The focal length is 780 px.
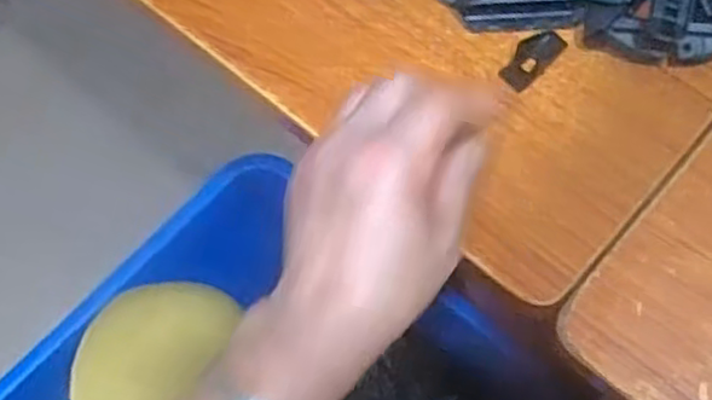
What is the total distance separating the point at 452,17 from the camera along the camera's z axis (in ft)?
1.537

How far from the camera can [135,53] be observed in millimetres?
1421

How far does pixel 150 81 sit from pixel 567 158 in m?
1.106

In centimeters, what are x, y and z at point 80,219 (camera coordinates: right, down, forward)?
(-42.9, 3.9, 141.1)

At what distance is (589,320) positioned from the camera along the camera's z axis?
14.82 inches

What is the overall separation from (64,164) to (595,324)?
1.190 meters

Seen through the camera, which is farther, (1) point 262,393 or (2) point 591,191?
(2) point 591,191

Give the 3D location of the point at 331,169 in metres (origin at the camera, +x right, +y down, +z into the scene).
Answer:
(-0.007, -0.012, 0.331)

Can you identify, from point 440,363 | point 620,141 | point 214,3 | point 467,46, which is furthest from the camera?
point 440,363

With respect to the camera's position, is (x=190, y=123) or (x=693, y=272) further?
(x=190, y=123)

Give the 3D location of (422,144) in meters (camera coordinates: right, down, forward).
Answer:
(0.029, -0.023, 0.327)

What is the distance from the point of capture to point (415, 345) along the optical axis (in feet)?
2.878

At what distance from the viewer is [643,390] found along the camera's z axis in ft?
1.167

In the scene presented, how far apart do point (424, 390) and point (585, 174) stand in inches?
20.36

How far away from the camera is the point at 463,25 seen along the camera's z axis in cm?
46.6

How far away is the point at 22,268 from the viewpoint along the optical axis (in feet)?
4.522

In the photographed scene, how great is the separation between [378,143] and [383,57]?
14.3cm

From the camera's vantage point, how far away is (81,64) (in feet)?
4.639

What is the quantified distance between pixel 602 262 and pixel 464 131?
102 mm

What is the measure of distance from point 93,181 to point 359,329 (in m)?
1.173

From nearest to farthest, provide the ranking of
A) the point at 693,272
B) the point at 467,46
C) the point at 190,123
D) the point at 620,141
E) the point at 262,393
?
1. the point at 262,393
2. the point at 693,272
3. the point at 620,141
4. the point at 467,46
5. the point at 190,123

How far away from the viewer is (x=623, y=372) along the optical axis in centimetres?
36.0

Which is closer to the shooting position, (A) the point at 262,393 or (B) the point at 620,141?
(A) the point at 262,393
